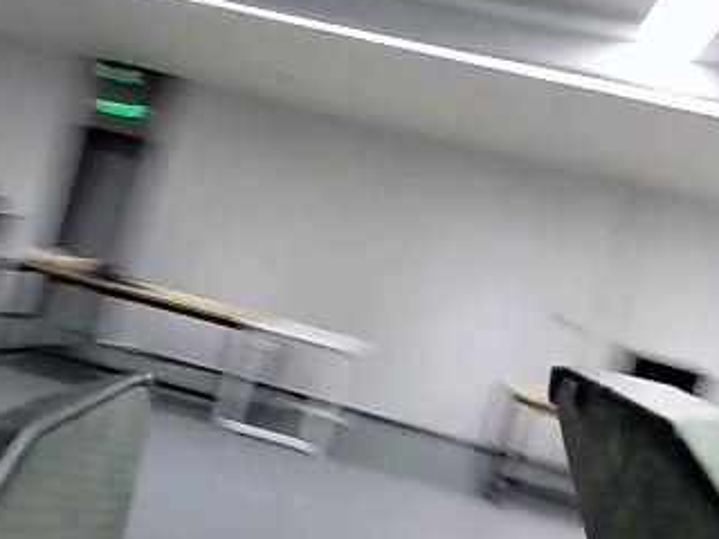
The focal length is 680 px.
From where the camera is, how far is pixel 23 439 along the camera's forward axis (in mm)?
73

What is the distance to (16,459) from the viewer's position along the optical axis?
0.231ft

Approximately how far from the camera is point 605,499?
0.08m

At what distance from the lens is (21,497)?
0.227 feet

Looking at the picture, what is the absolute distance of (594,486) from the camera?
8.1cm

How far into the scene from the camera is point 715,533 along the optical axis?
0.197 ft
